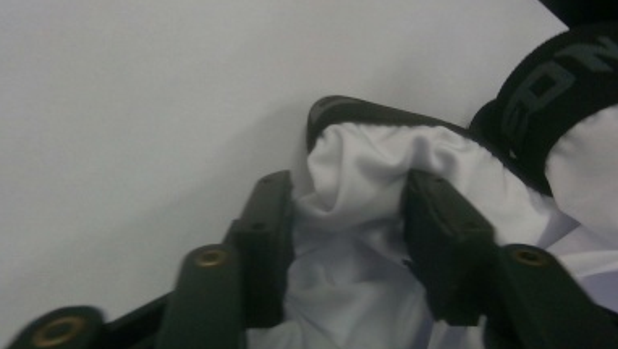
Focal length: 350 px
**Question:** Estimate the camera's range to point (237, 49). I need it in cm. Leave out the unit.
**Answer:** 13.4

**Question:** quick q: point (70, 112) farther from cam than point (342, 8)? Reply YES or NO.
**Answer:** NO

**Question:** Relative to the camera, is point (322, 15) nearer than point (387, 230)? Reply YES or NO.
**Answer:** NO

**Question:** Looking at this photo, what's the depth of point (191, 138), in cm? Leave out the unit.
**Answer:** 11.2

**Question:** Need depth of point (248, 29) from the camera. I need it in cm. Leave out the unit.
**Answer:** 14.1

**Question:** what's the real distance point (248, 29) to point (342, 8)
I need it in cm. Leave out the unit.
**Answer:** 5.6

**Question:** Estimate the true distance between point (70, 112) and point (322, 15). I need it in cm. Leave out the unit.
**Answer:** 11.2

